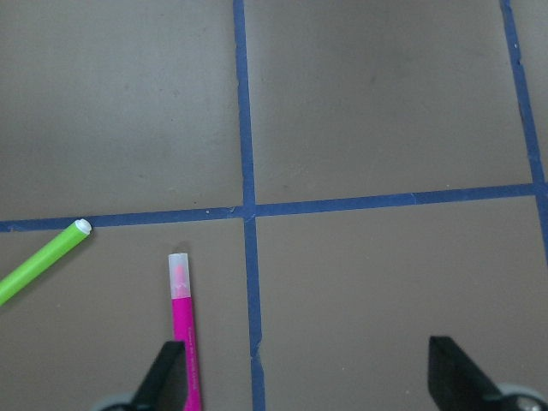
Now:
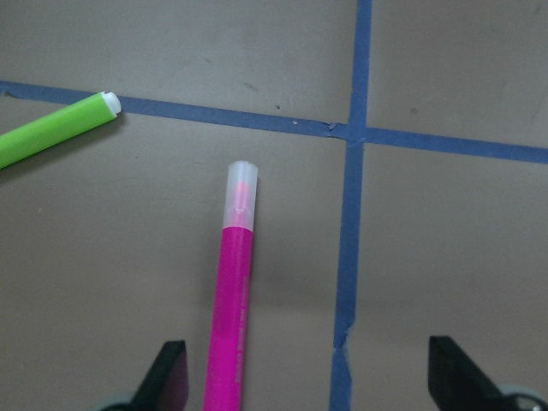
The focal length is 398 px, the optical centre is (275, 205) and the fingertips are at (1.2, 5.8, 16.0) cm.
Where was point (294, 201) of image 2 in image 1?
[215, 268]
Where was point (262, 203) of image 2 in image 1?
[195, 273]
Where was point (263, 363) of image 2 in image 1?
[210, 373]
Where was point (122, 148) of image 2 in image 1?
[98, 254]
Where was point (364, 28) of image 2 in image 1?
[246, 126]
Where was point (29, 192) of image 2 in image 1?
[49, 294]
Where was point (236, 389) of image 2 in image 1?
[196, 392]
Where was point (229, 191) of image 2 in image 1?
[171, 274]
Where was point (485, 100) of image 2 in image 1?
[335, 166]
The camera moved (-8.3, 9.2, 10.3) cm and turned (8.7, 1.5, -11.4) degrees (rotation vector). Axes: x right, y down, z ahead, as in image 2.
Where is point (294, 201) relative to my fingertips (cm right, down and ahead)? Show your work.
In image 1: (215, 268)
Lens distortion: small
Corrected for the turn = (215, 268) rotated by (-8.7, -1.5, 11.4) degrees = (184, 317)
Disparity in y = 317 - 201 = 116 px
Pixels from centre = 317 - 205 = 112 px
Depth = (focal length × move down - pixels from centre × move ahead) / disparity = (398 × 9.2 - 112 × 10.3) / 116 = (3661.6 - 1153.6) / 116 = 2508 / 116 = 21.6 cm
Right of the camera = (x - centre x) × depth / focal length = (294 - 275) × 21.6 / 398 = 1.0 cm
Down from the camera = (y - centre y) × depth / focal length = (201 - 205) × 21.6 / 398 = -0.2 cm
Offset = (right, down, depth) - fingertips = (1.0, -0.2, 21.6) - (1.2, 5.8, 16.0) = (-0.2, -6.0, 5.6) cm
Between the fingers? no
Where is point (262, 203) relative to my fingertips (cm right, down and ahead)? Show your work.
In image 1: (195, 273)
Lens distortion: small
Corrected for the turn = (195, 273) rotated by (-8.7, -1.5, 11.4) degrees = (163, 318)
Disparity in y = 318 - 203 = 115 px
Pixels from centre = 318 - 205 = 113 px
Depth = (focal length × move down - pixels from centre × move ahead) / disparity = (398 × 9.2 - 113 × 10.3) / 115 = (3661.6 - 1163.9) / 115 = 2497.7 / 115 = 21.7 cm
Right of the camera = (x - centre x) × depth / focal length = (262 - 275) × 21.7 / 398 = -0.7 cm
Down from the camera = (y - centre y) × depth / focal length = (203 - 205) × 21.7 / 398 = -0.1 cm
Offset = (right, down, depth) - fingertips = (-0.7, -0.1, 21.7) - (1.2, 5.8, 16.0) = (-1.9, -5.9, 5.7) cm
Between the fingers? no
